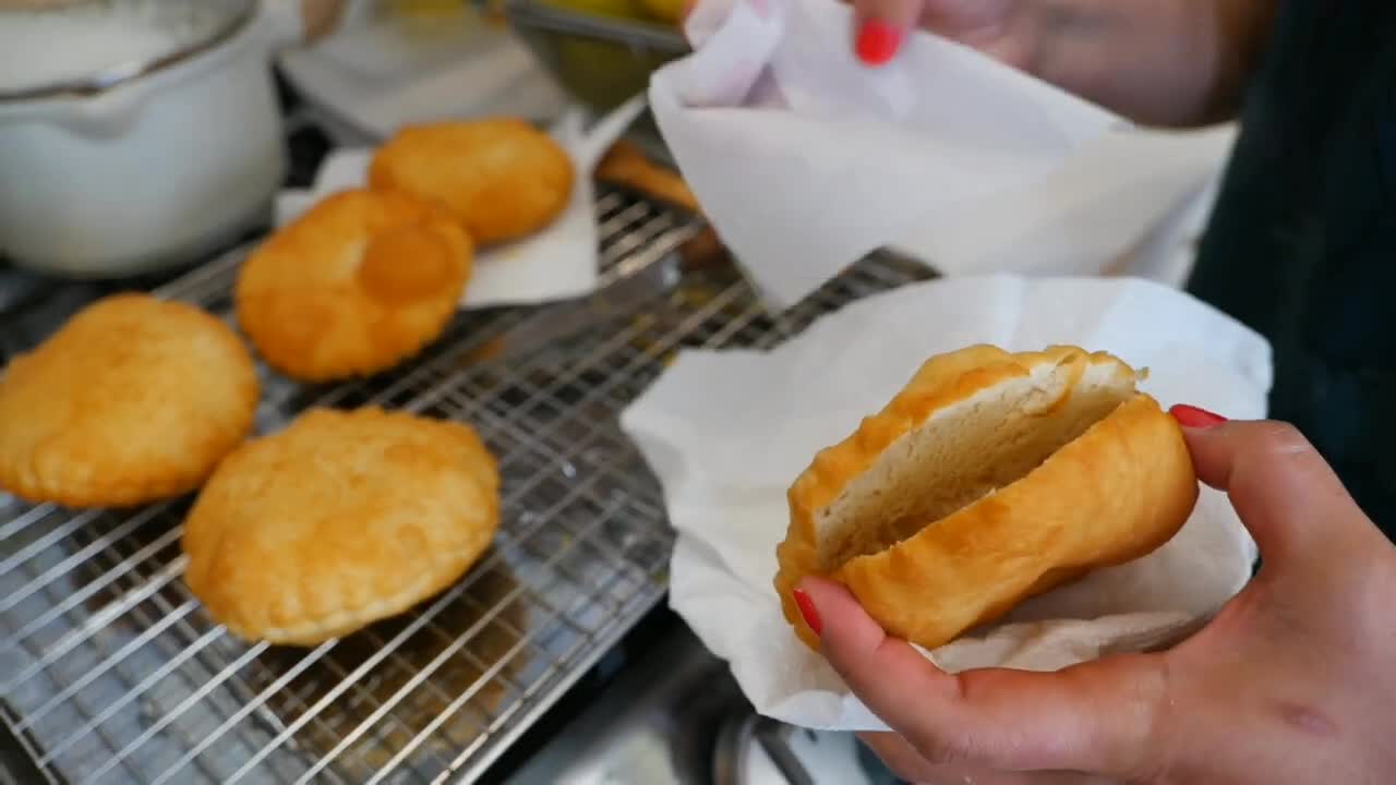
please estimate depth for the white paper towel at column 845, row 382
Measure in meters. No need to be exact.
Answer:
0.45
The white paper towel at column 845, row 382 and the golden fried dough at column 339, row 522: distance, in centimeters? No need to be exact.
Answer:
17
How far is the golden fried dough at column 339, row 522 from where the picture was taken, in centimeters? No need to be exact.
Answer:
43
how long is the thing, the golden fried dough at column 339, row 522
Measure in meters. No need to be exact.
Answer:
0.10
